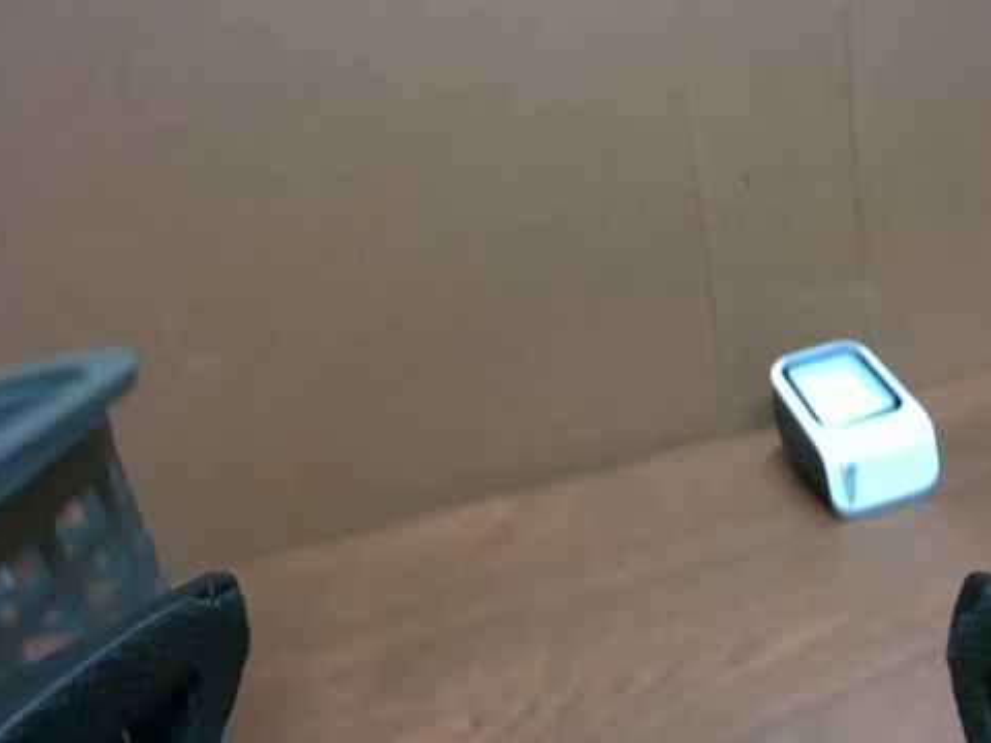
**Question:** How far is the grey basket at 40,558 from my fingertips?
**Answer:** ~0.223 m

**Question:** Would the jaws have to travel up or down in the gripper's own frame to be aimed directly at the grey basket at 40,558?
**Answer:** down

